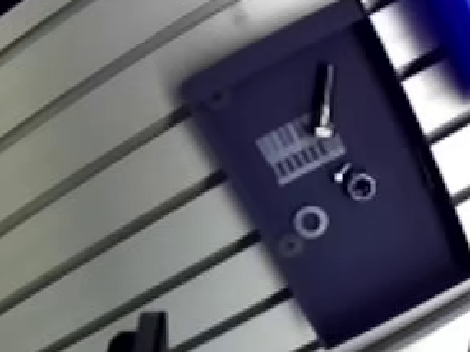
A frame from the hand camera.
Is a leftward sweep from the image centre the one that risks meeting the black tray at (390, 254)?
Answer:
no
If a grasp were aimed at the exact centre of this view, on which side of the black tray at (390, 254) would the gripper close, right or left?
Answer:
left
